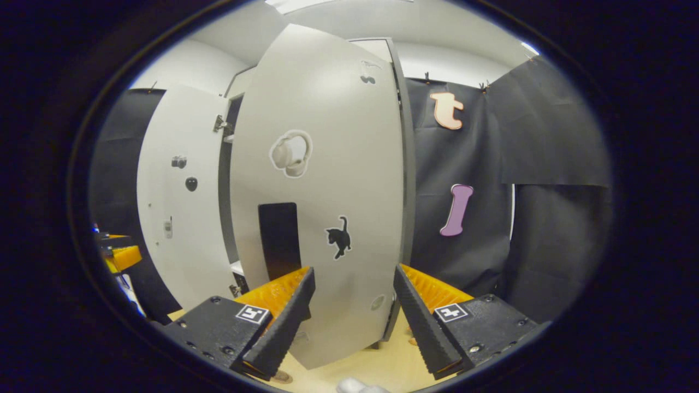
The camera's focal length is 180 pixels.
- camera-to-point at column 416, row 99 distance: 77 centimeters
- farther item, the point at column 430, row 97 vs the point at column 270, row 315: the point at column 430, row 97
- the point at column 221, row 179 camera range: 41 centimeters
- the point at column 472, row 236 depth: 76 centimeters
